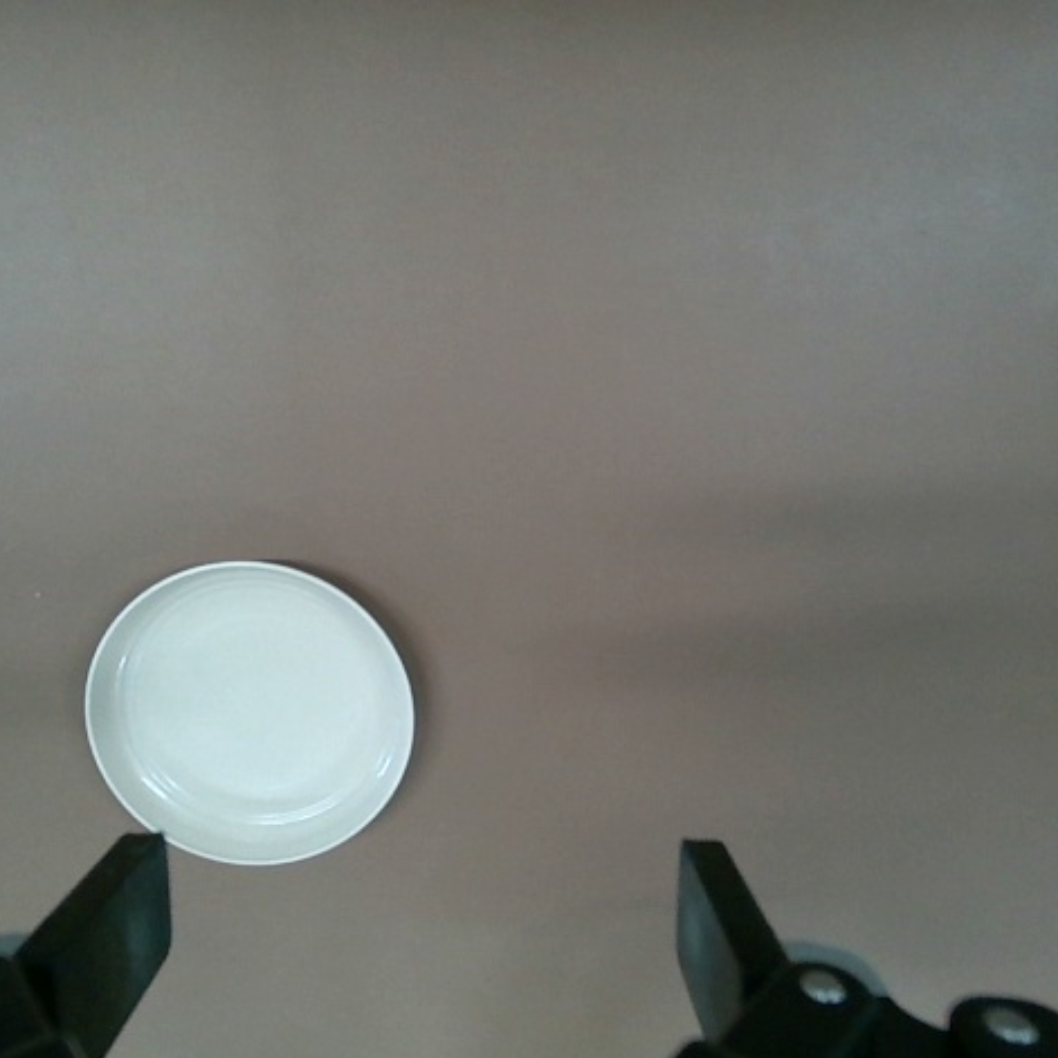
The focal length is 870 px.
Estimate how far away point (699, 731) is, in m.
0.57
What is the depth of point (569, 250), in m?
0.50
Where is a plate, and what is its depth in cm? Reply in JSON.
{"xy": [245, 697], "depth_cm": 54.9}
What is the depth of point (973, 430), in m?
0.53
